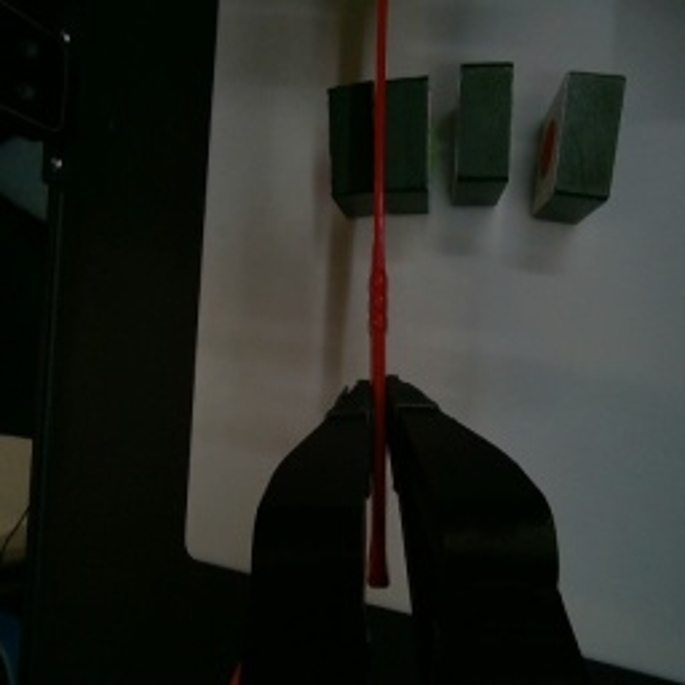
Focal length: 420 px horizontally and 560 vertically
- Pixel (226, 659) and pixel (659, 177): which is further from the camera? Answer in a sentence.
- Out of pixel (226, 659) and pixel (659, 177), the one further from the camera is pixel (226, 659).
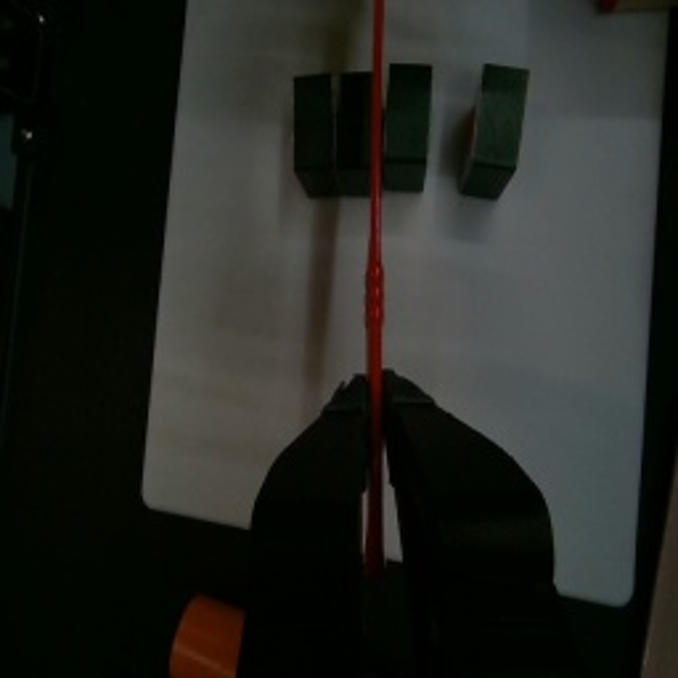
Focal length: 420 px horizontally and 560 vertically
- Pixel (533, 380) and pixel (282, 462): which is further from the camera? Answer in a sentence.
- Out of pixel (533, 380) and pixel (282, 462), the one further from the camera is pixel (533, 380).
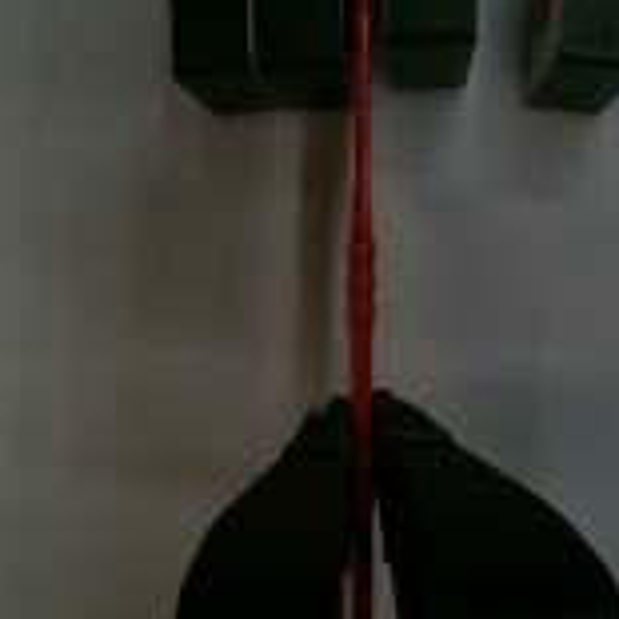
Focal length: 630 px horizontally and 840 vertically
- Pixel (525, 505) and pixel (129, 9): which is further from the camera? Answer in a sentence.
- Out of pixel (525, 505) and pixel (129, 9), the one further from the camera is pixel (129, 9).
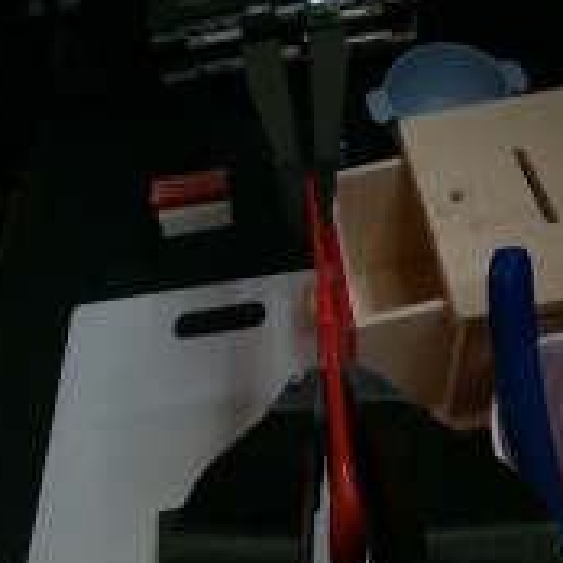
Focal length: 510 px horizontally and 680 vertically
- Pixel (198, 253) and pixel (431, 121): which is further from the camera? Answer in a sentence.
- Out of pixel (198, 253) and pixel (431, 121), the one further from the camera is pixel (198, 253).
